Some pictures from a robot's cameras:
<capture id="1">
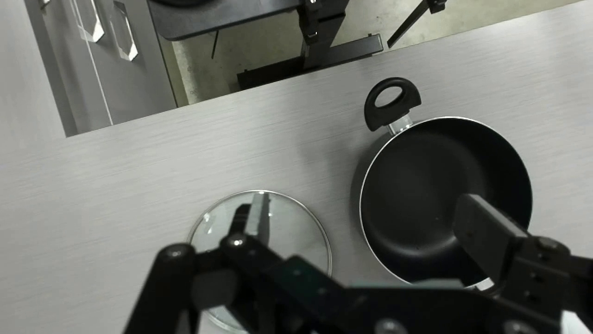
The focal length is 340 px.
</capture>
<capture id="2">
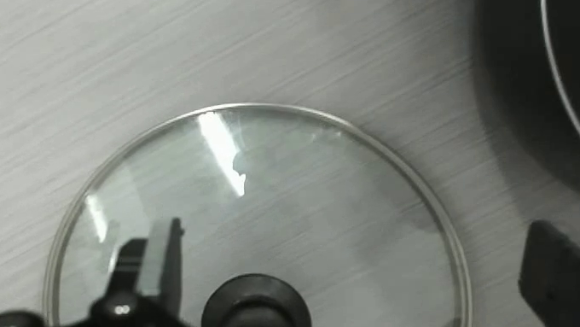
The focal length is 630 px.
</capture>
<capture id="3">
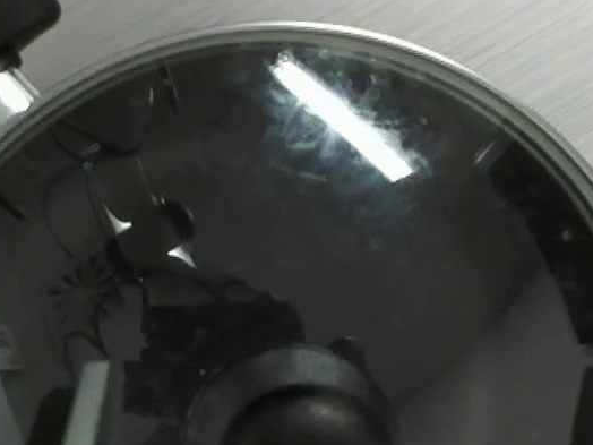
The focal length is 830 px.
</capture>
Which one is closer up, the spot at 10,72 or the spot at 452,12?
The spot at 10,72
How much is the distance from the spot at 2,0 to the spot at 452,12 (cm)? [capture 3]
20 cm
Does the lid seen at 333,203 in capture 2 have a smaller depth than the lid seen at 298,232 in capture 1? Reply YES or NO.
YES
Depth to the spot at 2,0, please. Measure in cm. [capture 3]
25 cm
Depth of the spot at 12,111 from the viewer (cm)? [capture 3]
25 cm
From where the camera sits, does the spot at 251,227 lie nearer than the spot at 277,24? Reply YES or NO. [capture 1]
YES
